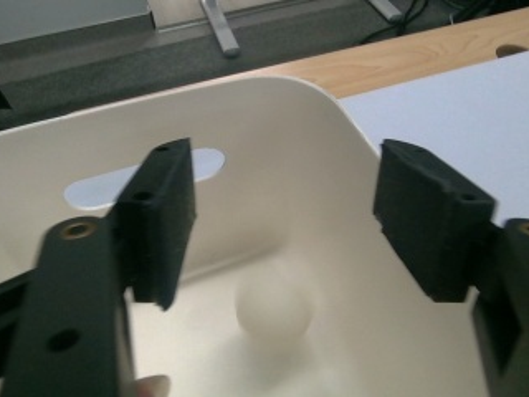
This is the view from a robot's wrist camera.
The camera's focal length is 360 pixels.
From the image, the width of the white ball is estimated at 5 cm.
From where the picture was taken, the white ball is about 24 cm away.
